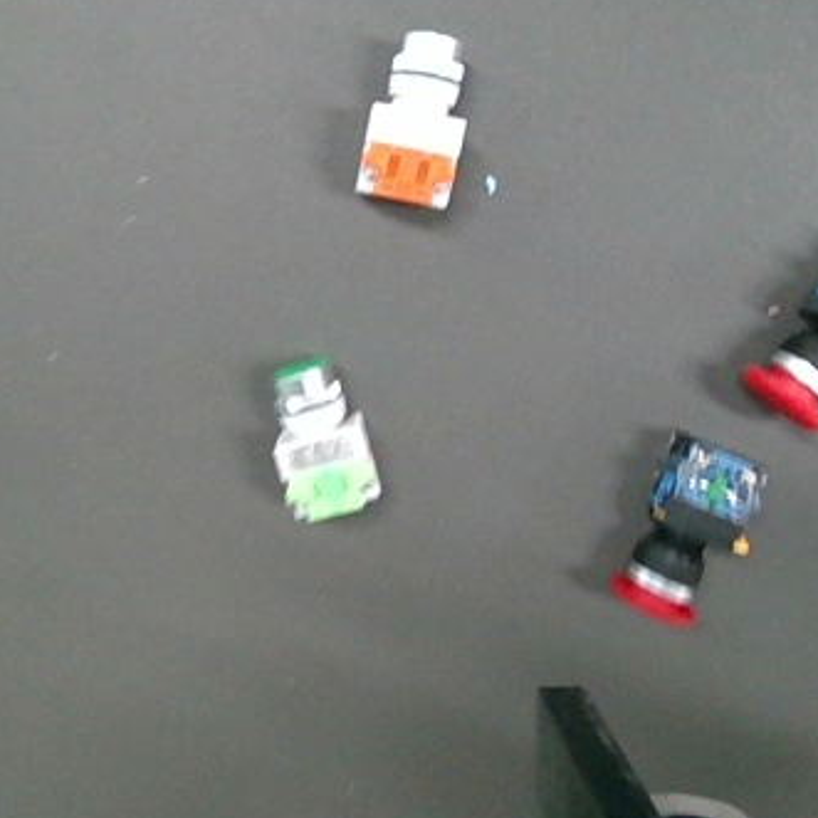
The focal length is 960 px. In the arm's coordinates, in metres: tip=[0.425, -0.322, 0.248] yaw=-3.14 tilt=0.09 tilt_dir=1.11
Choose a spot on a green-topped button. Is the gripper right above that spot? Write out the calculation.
Green-topped button: pixel (320, 453)
Spot straight below the gripper: (320, 445)
Gap right in the picture ≈ 0.000 m
Gap up in the picture ≈ -0.003 m
Picture right, in the arm's axes = (cos(yaw), sin(yaw)) = (cos(-3.14), sin(-3.14)) = (-1.000, -0.002)
Picture up, in the arm's axes = (-sin(yaw), cos(yaw)) = (0.002, -1.000)
Move = gap right × picture right + gap up × picture up = 0.000 × (-1.000, -0.002) + (-0.003) × (0.002, -1.000) = (0.000, 0.003) m
New position = tip + move = (0.425, -0.322) + (0.000, 0.003) = (0.425, -0.319) m
Length of the move = √(0.000² + 0.003²) = 0.003 m
Lined up (within 0.02 m)? 0.003 < 0.02, so yes
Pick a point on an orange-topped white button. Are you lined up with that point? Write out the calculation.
Orange-topped white button: pixel (413, 134)
Spot straight below the gripper: (320, 445)
Gap right in the picture ≈ 0.038 m
Gap up in the picture ≈ 0.122 m
Picture right, in the arm's axes = (cos(yaw), sin(yaw)) = (cos(-3.14), sin(-3.14)) = (-1.000, -0.002)
Picture up, in the arm's axes = (-sin(yaw), cos(yaw)) = (0.002, -1.000)
Move = gap right × picture right + gap up × picture up = 0.038 × (-1.000, -0.002) + 0.122 × (0.002, -1.000) = (-0.038, -0.122) m
New position = tip + move = (0.425, -0.322) + (-0.038, -0.122) = (0.387, -0.444) m
Length of the move = √((-0.038)² + (-0.122)²) = 0.128 m
Lined up (within 0.02 m)? 0.128 ≥ 0.02, so no
